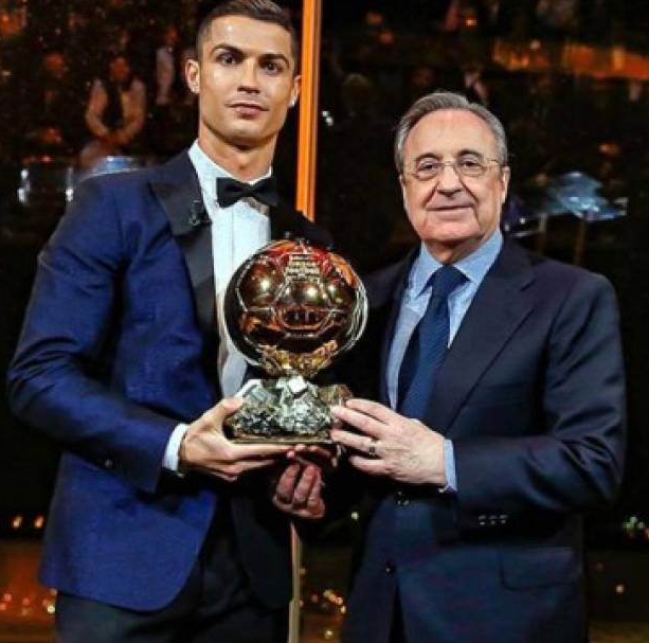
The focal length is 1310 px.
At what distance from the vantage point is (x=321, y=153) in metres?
3.24

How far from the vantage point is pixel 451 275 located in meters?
1.80

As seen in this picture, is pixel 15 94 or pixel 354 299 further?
pixel 15 94

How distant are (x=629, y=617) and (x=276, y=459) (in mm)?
2147

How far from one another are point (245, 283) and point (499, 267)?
36 centimetres

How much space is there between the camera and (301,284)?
1.68 metres

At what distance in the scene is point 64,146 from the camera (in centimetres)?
322

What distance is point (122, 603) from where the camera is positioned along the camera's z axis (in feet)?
5.74

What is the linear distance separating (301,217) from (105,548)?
56cm

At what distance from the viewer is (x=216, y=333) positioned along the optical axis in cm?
179

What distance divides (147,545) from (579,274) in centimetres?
69

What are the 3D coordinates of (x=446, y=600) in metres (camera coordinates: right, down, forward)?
(0.16, 0.36, 1.70)

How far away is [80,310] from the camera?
1757 mm

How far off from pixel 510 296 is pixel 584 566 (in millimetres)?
405

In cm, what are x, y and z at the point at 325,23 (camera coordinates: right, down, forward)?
(0, -73, 322)

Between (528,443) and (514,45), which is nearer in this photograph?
(528,443)

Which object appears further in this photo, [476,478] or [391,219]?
[391,219]

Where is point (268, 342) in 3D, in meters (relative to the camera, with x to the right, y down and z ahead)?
(-0.07, 0.03, 1.70)

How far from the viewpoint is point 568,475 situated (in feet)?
5.50

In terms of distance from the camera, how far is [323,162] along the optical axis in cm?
324

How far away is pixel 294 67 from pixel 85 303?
0.48m
